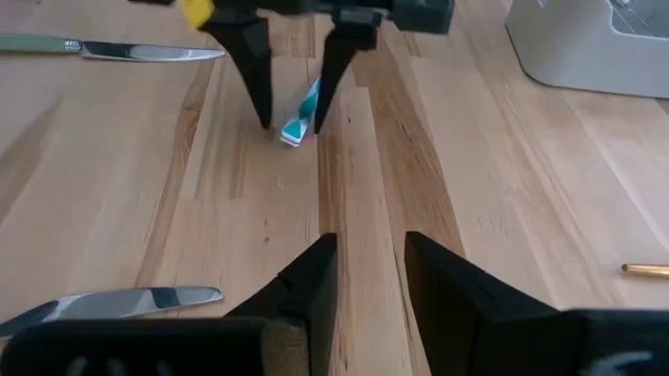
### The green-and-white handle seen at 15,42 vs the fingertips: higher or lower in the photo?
Higher.

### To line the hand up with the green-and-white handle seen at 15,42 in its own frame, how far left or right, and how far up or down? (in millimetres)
Left 283 mm and up 71 mm.

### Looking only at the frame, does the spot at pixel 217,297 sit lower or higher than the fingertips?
Lower.

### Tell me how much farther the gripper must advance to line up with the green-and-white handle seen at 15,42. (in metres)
0.209 m.

